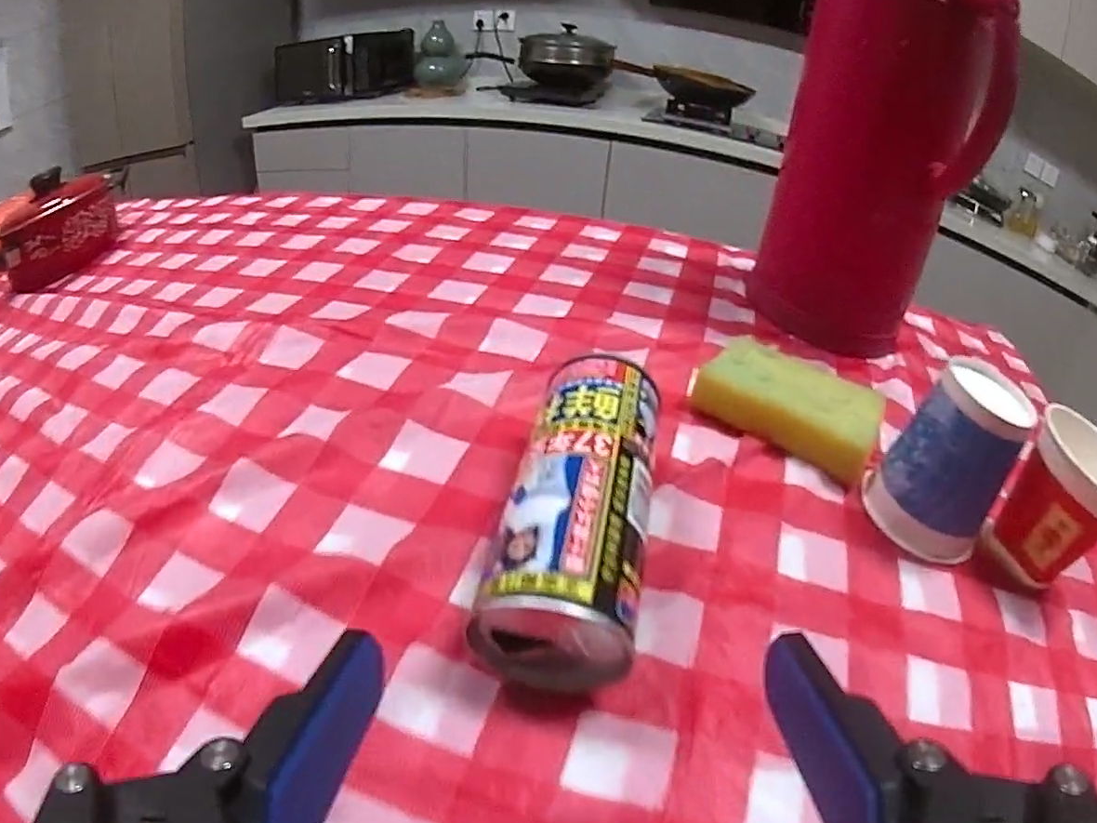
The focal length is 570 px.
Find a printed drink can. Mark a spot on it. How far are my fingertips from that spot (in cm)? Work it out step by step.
Where the fingertips would meet: at (565, 635), depth ≈ 13.1 cm
Printed drink can: at (572, 520), depth ≈ 17.3 cm
Forward = object depth − fingertip depth = 17.3 − 13.1 = 4.2 cm
Right of the fingertips ≈ 0.2 cm
Down from the fingertips ≈ -2.5 cm
Straight-line distance = √(forward² + right² + down²) = √(4.2² + 0.2² + (-2.5)²) = 4.9 cm
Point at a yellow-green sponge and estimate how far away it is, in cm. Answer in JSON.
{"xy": [790, 404], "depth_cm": 27.8}
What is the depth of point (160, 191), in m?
1.481
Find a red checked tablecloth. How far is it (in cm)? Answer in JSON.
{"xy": [214, 431], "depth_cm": 25.5}
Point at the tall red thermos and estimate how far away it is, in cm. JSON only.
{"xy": [883, 115], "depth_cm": 25.6}
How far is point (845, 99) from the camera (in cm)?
26.6
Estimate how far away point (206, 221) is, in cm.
49.8
